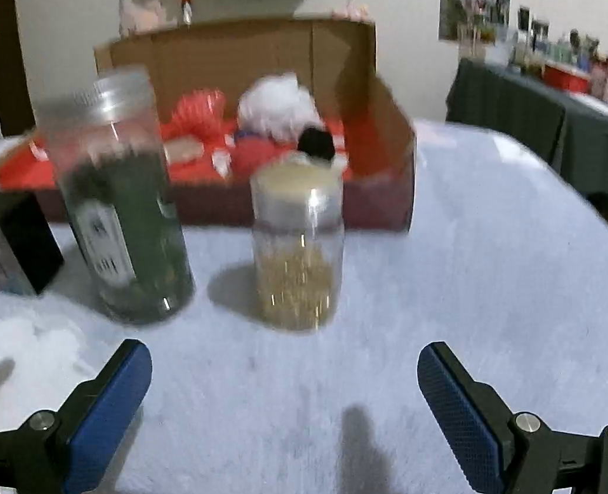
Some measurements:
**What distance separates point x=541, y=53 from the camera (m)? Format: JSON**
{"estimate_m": 0.909}

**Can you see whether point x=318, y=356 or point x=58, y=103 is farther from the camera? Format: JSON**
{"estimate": "point x=318, y=356"}

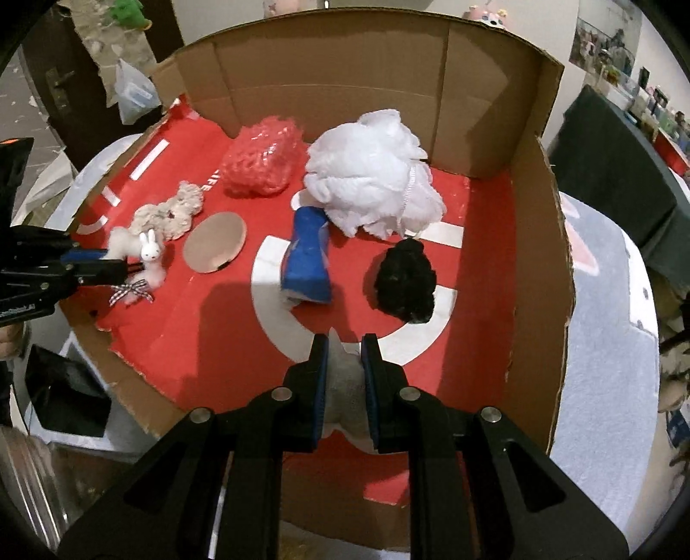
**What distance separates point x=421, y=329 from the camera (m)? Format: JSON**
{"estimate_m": 0.149}

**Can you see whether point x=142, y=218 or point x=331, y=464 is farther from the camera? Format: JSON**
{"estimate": "point x=142, y=218"}

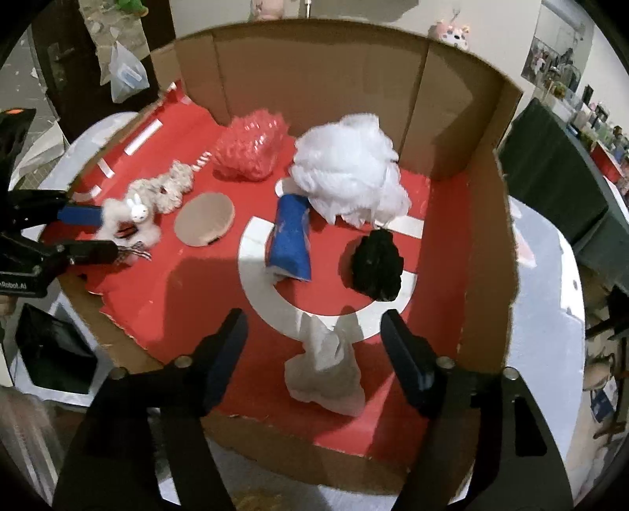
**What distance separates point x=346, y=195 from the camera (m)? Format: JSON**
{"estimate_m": 0.157}

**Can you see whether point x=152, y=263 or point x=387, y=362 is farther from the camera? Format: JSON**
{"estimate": "point x=152, y=263"}

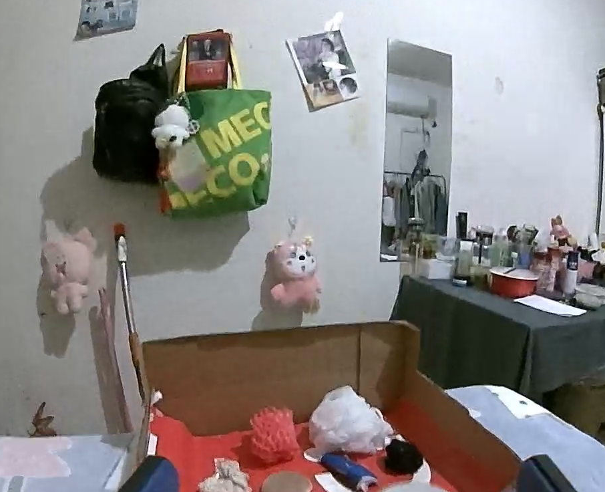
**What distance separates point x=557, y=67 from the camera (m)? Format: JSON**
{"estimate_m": 1.644}

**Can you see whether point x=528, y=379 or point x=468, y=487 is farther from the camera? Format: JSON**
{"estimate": "point x=528, y=379"}

